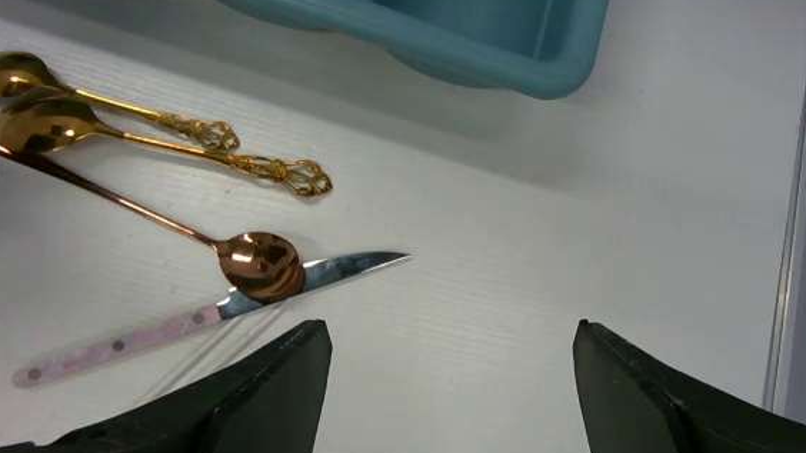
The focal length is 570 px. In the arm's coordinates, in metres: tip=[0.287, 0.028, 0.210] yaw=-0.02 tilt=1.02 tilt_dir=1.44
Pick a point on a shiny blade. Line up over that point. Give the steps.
Shiny blade: at (325, 272)
Going straight down, the gripper lands at: (393, 337)
Error right in the picture: about -0.043 m
Error up in the picture: about 0.040 m
Picture right, in the arm's axes = (cos(yaw), sin(yaw)) = (cos(-0.02), sin(-0.02)) = (1.000, -0.020)
Picture up, in the arm's axes = (-sin(yaw), cos(yaw)) = (0.020, 1.000)
Move = error right * picture right + error up * picture up = -0.043 * (1.000, -0.020) + 0.040 * (0.020, 1.000) = (-0.042, 0.041) m
Target = tip + move = (0.287, 0.028) + (-0.042, 0.041) = (0.245, 0.069) m
Length of the move = sqrt((-0.042)^2 + 0.041^2) = 0.059 m
Lined up already (within 0.02 m)? 0.059 >= 0.02, so no
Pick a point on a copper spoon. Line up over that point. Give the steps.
Copper spoon: at (260, 263)
Going straight down, the gripper lands at: (393, 337)
Error right in the picture: about -0.080 m
Error up in the picture: about 0.043 m
Picture right, in the arm's axes = (cos(yaw), sin(yaw)) = (cos(-0.02), sin(-0.02)) = (1.000, -0.020)
Picture up, in the arm's axes = (-sin(yaw), cos(yaw)) = (0.020, 1.000)
Move = error right * picture right + error up * picture up = -0.080 * (1.000, -0.020) + 0.043 * (0.020, 1.000) = (-0.079, 0.045) m
Target = tip + move = (0.287, 0.028) + (-0.079, 0.045) = (0.208, 0.073) m
Length of the move = sqrt((-0.079)^2 + 0.045^2) = 0.091 m
Lined up already (within 0.02 m)? 0.091 >= 0.02, so no
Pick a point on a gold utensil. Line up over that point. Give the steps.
Gold utensil: at (22, 72)
Going straight down, the gripper lands at: (393, 337)
Error right in the picture: about -0.222 m
Error up in the picture: about 0.156 m
Picture right, in the arm's axes = (cos(yaw), sin(yaw)) = (cos(-0.02), sin(-0.02)) = (1.000, -0.020)
Picture up, in the arm's axes = (-sin(yaw), cos(yaw)) = (0.020, 1.000)
Move = error right * picture right + error up * picture up = -0.222 * (1.000, -0.020) + 0.156 * (0.020, 1.000) = (-0.219, 0.160) m
Target = tip + move = (0.287, 0.028) + (-0.219, 0.160) = (0.068, 0.188) m
Length of the move = sqrt((-0.219)^2 + 0.160^2) = 0.271 m
Lined up already (within 0.02 m)? 0.271 >= 0.02, so no
